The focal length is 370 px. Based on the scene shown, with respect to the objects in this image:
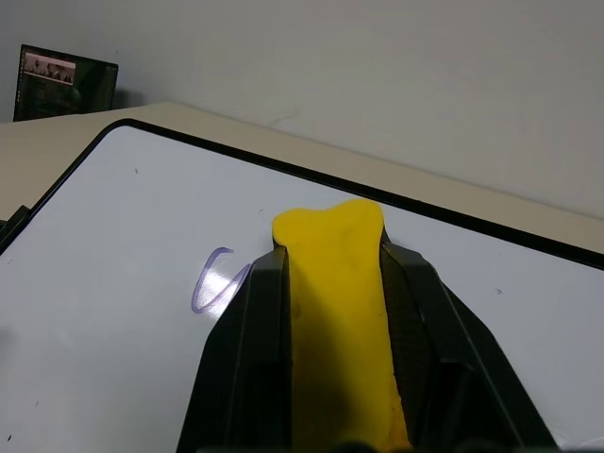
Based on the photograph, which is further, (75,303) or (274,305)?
(75,303)

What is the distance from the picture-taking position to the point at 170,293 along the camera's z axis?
12.0cm

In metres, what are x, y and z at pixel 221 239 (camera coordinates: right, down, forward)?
(-0.025, 0.004, 0.126)

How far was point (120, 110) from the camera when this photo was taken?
74.1 cm

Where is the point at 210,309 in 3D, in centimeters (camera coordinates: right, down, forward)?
(-2.6, 2.6, 11.5)

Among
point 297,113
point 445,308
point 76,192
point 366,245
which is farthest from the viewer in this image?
point 297,113

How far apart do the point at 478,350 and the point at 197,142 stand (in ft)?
0.393

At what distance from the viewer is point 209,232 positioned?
5.03 inches

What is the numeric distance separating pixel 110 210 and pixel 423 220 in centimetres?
11.1

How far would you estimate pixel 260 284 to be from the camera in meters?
0.078

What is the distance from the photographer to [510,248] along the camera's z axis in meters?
0.113

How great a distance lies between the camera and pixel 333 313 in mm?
94

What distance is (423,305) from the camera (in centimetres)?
7.1

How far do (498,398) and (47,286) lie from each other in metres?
0.136

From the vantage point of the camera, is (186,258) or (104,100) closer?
(186,258)

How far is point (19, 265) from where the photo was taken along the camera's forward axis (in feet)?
0.429

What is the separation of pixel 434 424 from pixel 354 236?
0.049 m
